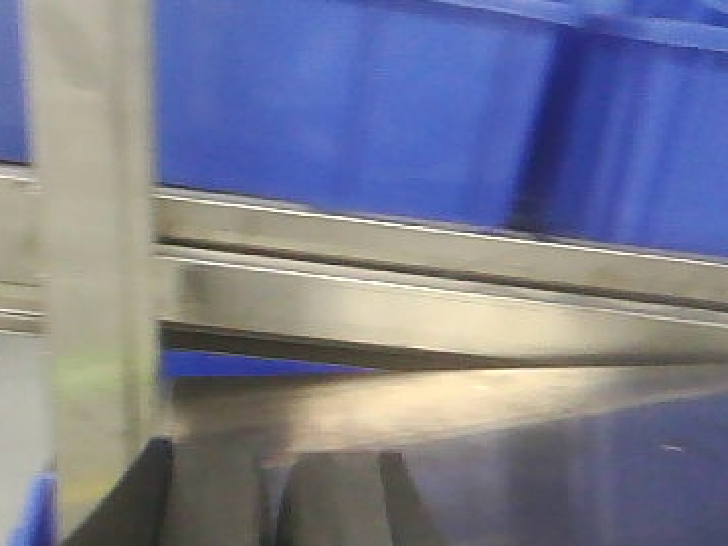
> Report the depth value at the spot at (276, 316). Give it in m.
Approx. 0.581 m.
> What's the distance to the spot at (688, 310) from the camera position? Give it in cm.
Approx. 65.3 cm.
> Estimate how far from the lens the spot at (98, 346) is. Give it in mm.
Approx. 559 mm.
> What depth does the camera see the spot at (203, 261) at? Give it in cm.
Approx. 56.3 cm.
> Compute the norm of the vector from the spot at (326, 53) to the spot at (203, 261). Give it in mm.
Approx. 197 mm.
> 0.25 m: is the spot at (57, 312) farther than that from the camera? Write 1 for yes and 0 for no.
1
